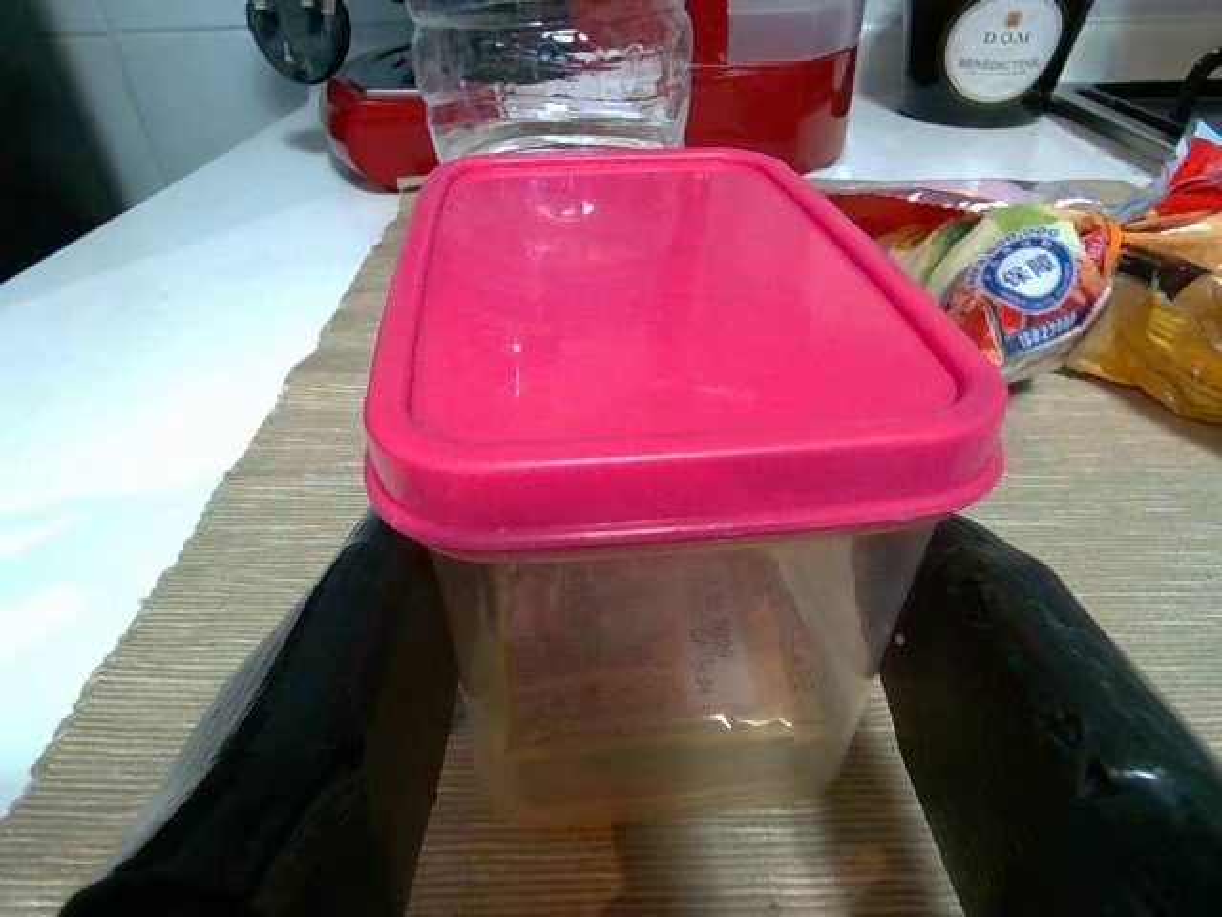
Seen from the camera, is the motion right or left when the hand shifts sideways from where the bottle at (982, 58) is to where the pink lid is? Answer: Left.
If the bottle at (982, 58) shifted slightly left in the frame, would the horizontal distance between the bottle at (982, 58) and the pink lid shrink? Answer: Yes.
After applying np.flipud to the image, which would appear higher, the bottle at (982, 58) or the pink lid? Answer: The pink lid.
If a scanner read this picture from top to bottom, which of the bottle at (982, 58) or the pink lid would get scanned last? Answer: The pink lid.
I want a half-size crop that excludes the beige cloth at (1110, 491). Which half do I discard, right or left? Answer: Right.
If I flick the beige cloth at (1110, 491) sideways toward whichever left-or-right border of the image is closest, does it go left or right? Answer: Right.
